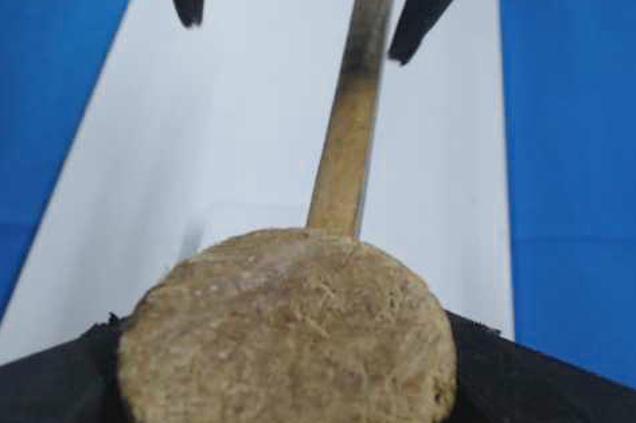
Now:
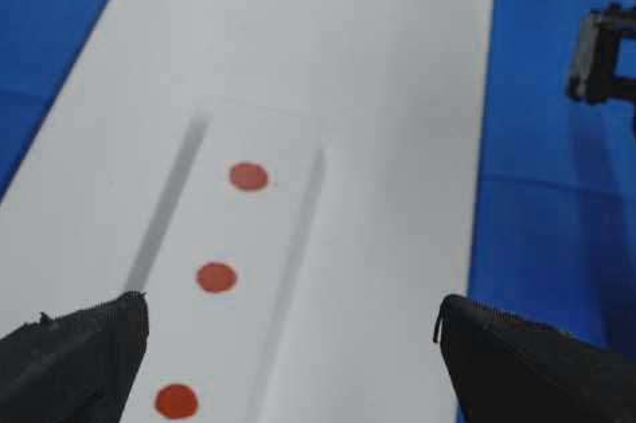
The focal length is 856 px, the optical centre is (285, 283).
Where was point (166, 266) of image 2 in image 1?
hidden
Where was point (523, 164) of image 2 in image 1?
[556, 221]
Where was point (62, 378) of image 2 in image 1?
on the gripper
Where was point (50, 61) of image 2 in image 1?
[30, 183]
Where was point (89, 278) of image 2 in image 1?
out of view
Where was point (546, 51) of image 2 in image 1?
[564, 86]
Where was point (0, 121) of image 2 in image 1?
out of view
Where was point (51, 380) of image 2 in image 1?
on the gripper
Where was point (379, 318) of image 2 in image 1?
out of view
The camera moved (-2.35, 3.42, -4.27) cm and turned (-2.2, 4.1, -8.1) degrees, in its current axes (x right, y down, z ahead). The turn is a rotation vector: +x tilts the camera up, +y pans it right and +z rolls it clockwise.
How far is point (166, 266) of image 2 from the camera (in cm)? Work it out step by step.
In image 1: hidden, so can't triangulate
Estimated depth: about 37.0 cm
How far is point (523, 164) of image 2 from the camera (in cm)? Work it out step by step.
In image 1: (556, 221)
Lens distortion: small
Corrected for the turn = (556, 221) rotated by (2.2, -4.1, 8.1) degrees = (499, 223)
Shift in y = 223 - 164 = 59 px
Pixels from centre = 223 - 283 = -60 px
Depth = (focal length * move down - pixels from centre * move ahead) / shift = (856 * 3.42 - (-60) * (-4.27)) / 59 = (2927.52 - 256.2) / 59 = 2671.32 / 59 = 45.3 cm
